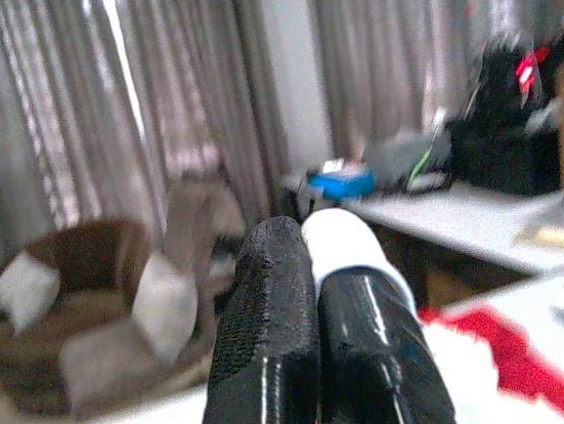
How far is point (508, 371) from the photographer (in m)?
0.479

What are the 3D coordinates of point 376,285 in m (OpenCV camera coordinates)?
(0.016, 0.012, 0.070)

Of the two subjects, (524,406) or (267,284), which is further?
(524,406)

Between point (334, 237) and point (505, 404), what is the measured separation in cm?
40.5

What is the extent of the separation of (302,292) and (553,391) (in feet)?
1.667

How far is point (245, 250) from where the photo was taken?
0.259ft

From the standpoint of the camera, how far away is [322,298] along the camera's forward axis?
0.233ft

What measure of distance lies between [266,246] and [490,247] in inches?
35.92

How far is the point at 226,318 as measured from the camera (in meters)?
0.068

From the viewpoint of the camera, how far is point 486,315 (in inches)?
23.66

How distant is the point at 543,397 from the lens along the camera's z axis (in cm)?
43.7

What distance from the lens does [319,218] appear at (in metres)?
0.094

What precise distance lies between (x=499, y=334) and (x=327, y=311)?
57.2cm

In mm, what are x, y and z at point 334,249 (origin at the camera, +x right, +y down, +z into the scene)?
(10, 7, 80)

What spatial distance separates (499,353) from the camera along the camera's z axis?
1.665 feet

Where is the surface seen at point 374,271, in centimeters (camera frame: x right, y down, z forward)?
(1.6, 1.0, 7.3)

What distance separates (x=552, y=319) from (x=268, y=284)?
665mm

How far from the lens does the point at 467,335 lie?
21.68 inches

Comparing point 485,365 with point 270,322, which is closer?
point 270,322

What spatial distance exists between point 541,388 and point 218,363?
0.514m
